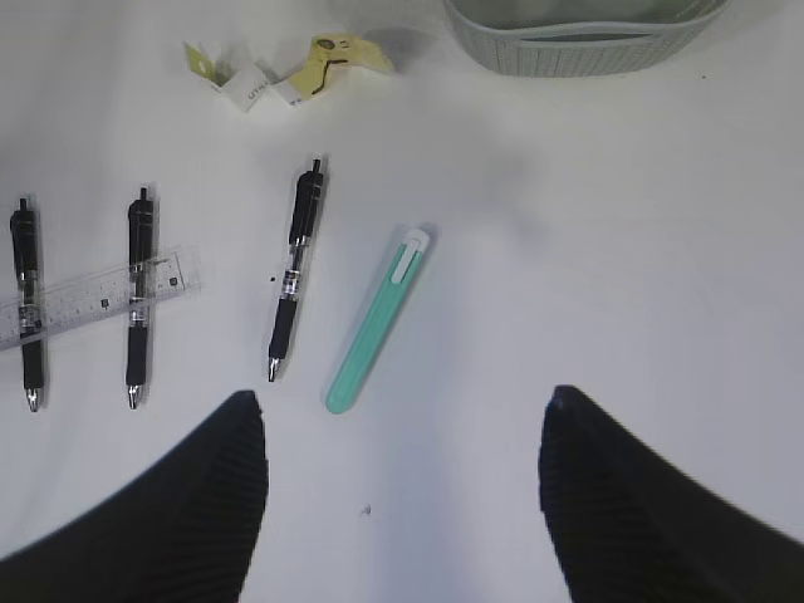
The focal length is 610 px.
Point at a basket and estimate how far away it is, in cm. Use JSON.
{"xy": [534, 38], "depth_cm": 30.0}
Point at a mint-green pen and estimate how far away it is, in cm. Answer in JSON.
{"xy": [397, 282], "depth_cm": 38.2}
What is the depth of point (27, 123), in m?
0.443
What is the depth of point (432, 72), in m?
0.401
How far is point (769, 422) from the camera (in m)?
0.355
